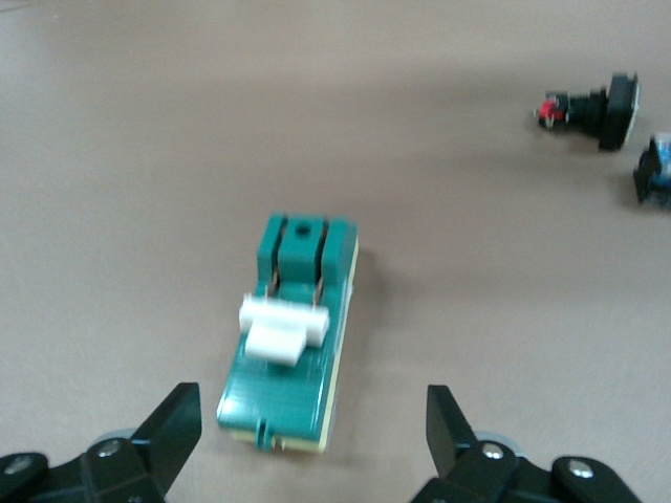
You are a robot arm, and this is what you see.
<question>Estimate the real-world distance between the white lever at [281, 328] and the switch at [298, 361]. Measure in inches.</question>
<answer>0.7 inches</answer>
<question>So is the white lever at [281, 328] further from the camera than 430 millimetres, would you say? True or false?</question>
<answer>False</answer>
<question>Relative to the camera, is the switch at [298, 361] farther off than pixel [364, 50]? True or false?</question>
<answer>False</answer>
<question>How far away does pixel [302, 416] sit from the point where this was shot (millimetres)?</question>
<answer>165 millimetres</answer>
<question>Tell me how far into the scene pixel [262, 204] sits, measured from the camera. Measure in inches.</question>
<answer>11.2 inches</answer>
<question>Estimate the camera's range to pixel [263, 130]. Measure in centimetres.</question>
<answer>34.2 centimetres</answer>
